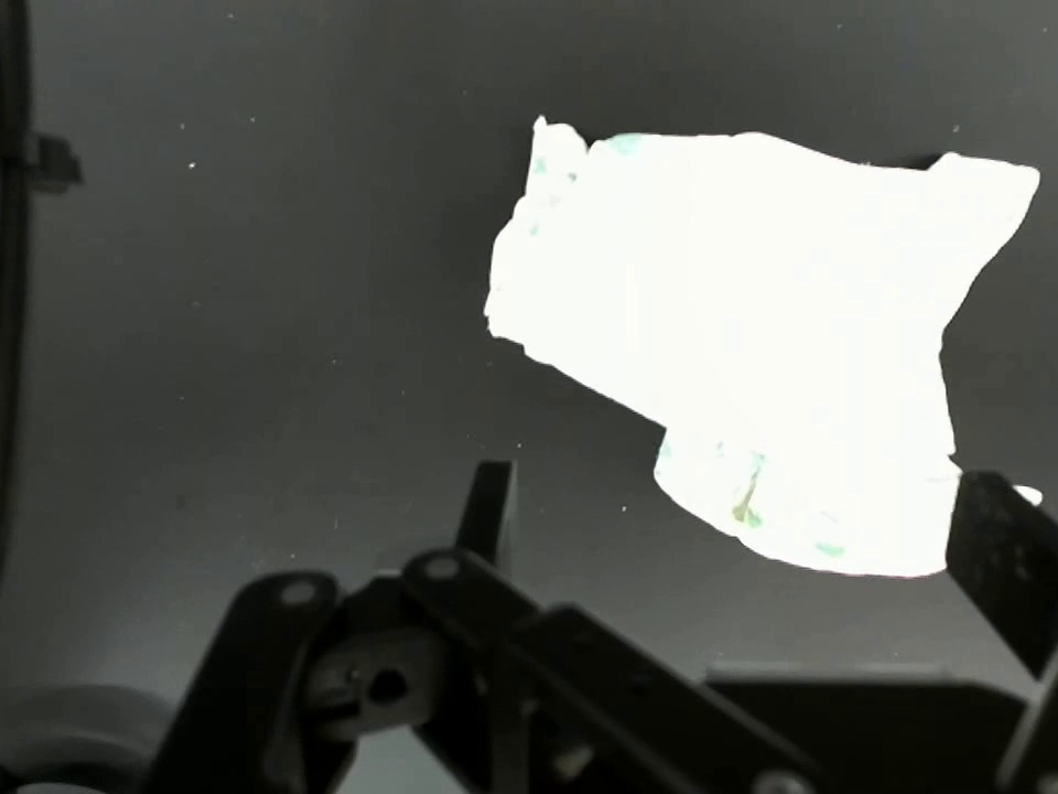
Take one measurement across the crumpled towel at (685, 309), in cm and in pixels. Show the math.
Actual span ≈ 17.4 cm
Edge pixels: (492, 262), (941, 373)
Span in the image = √((941 − 492)² + (373 − 262)²) = 463 px
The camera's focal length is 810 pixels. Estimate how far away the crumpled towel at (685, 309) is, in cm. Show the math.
Depth = focal length × actual span ÷ span in the image = 810 × 17.4 ÷ 463 = 30.4 cm
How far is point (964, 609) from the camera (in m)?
0.400
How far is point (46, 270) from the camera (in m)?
0.297
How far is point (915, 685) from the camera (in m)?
0.095
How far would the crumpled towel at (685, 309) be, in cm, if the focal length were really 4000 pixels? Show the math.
Depth = focal length × actual span ÷ span in the image = 4000 × 17.4 ÷ 463 = 150.3 cm
